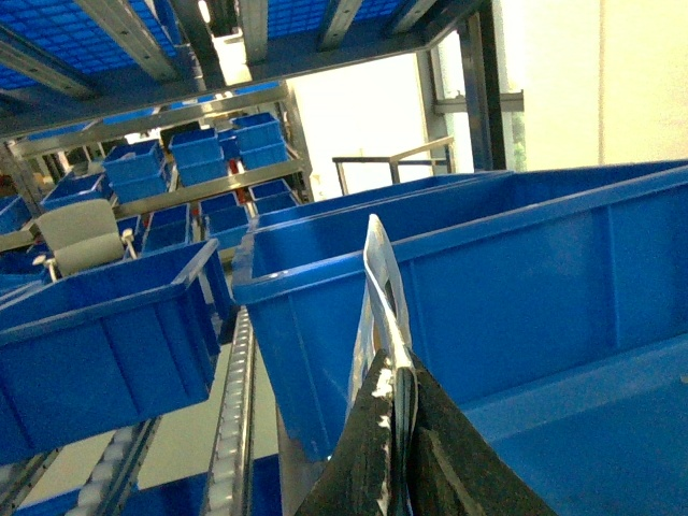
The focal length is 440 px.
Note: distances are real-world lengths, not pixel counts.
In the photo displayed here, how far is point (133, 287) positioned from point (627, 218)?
35.14 inches

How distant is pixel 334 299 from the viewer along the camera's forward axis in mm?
340

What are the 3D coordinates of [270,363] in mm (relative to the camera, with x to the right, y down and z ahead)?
(-66, 79, 348)

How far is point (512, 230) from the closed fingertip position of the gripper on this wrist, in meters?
0.298

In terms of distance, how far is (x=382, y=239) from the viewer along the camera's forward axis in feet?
0.441

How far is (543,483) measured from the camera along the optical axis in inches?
12.76

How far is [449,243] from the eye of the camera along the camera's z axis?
1.133ft

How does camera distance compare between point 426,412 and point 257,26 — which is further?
point 257,26

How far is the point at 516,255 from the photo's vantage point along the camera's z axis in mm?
372

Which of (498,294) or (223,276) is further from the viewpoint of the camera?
(223,276)

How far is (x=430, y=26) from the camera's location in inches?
33.87

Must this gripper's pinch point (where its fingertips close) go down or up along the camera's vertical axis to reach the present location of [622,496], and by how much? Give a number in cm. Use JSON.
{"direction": "down", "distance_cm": 13.9}

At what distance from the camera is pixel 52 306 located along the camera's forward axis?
81.5cm

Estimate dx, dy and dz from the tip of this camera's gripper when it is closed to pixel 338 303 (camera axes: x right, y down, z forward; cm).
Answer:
(-2.0, 0.7, 24.2)

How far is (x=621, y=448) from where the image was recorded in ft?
1.109

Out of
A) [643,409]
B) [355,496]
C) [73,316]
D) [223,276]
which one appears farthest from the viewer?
[223,276]

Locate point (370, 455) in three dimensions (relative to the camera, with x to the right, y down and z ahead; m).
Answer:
(0.003, 0.030, 0.067)

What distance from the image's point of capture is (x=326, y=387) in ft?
1.177

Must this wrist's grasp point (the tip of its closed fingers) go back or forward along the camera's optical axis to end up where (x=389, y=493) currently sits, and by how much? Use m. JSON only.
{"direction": "back", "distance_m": 0.034}

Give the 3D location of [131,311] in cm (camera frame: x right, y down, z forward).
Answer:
(-27.8, 5.7, 54.3)

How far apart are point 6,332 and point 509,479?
626 millimetres

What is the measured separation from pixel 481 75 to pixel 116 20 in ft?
2.034

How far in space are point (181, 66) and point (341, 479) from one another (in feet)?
2.925

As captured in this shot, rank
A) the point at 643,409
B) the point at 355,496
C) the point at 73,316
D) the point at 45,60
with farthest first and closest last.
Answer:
the point at 45,60 > the point at 73,316 > the point at 643,409 > the point at 355,496

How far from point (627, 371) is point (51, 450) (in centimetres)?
73.1

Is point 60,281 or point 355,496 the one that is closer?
point 355,496

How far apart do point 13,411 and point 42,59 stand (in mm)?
485
